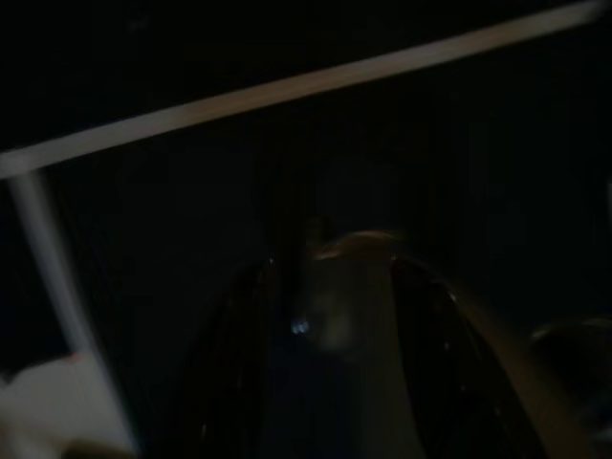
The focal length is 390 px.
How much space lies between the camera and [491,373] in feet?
0.22

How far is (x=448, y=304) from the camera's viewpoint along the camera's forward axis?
0.274ft
